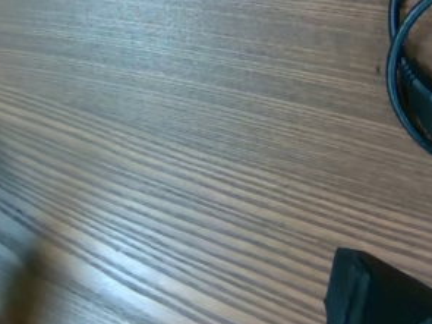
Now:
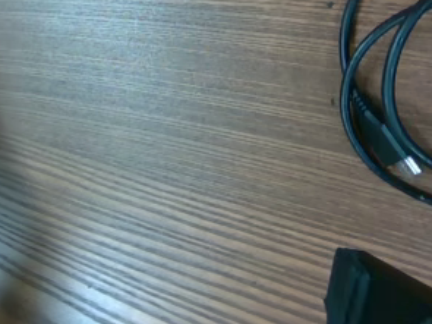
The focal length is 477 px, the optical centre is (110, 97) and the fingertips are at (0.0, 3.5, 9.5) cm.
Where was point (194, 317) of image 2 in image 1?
[222, 284]
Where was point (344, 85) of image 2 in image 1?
[392, 53]
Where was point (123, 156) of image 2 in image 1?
[155, 121]
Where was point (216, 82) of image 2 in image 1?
[254, 48]
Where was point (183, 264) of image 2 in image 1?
[213, 232]
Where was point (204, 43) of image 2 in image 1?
[243, 7]
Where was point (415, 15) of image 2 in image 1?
out of view
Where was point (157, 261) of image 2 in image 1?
[186, 228]
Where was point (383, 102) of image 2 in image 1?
out of view
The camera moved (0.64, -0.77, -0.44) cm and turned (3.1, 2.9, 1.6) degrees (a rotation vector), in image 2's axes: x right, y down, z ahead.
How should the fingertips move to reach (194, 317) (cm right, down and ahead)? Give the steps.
In image 1: (222, 284)
Lens distortion: small, but there's too little parallax to triangulate reliably
Estimated depth ≈ 31.8 cm
Right of the camera = (x − centre x) × depth / focal length = (194 − 110) × 31.8 / 477 = 5.6 cm
Down from the camera = (y − centre y) × depth / focal length = (317 − 97) × 31.8 / 477 = 14.7 cm
From the fingertips = (right, down, depth) − fingertips = (5.6, 14.7, 31.8) − (0.0, 3.5, 9.5) = (5.6, 11.2, 22.3) cm
Between the fingers? no
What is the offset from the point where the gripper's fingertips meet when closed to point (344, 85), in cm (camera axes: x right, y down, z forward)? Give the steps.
In image 1: (392, 53)
Lens distortion: small, but there's too little parallax to triangulate reliably
Estimated depth ≈ 26.7 cm
Right of the camera = (x − centre x) × depth / focal length = (344 − 110) × 26.7 / 477 = 13.1 cm
Down from the camera = (y − centre y) × depth / focal length = (85 − 97) × 26.7 / 477 = -0.7 cm
From the fingertips = (right, down, depth) − fingertips = (13.1, -0.7, 26.7) − (0.0, 3.5, 9.5) = (13.1, -4.2, 17.2) cm
Between the fingers? no
